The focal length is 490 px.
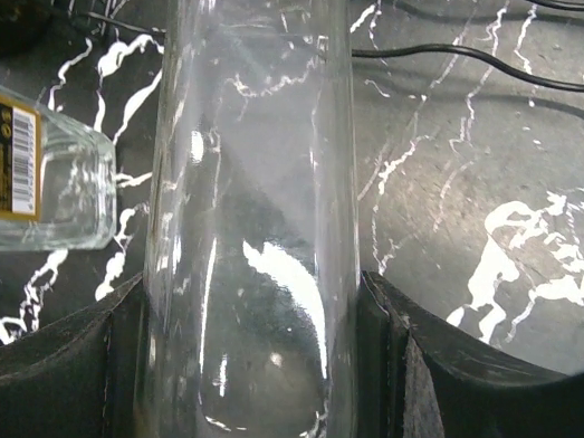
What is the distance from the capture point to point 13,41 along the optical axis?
0.851 ft

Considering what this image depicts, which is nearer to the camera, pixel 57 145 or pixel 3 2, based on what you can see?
pixel 57 145

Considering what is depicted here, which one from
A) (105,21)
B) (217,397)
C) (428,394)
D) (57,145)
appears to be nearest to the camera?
(428,394)

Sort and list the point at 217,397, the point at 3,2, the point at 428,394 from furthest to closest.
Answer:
1. the point at 3,2
2. the point at 217,397
3. the point at 428,394

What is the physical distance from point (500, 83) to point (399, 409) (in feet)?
0.577

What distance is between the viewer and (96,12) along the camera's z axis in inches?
10.30

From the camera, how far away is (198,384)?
118mm

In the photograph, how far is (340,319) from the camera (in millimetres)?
124

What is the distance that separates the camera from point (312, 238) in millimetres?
127

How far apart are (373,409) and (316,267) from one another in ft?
0.128

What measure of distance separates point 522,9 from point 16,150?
8.85 inches

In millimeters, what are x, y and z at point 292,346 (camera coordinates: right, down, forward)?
(0, 32, 120)

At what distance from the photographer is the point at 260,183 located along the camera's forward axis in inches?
5.16

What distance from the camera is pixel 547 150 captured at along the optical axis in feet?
0.718

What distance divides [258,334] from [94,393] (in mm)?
41

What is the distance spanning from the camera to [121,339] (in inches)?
4.30

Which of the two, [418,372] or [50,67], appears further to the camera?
[50,67]

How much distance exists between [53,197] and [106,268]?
0.209 ft

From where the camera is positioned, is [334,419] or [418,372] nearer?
[418,372]

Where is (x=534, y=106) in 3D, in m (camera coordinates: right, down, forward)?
(0.110, -0.051, 0.221)

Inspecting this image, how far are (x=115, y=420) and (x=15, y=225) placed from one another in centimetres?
10.2

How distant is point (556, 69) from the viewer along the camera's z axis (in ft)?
0.724

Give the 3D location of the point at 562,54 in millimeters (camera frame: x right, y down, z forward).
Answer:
(123, -75, 221)
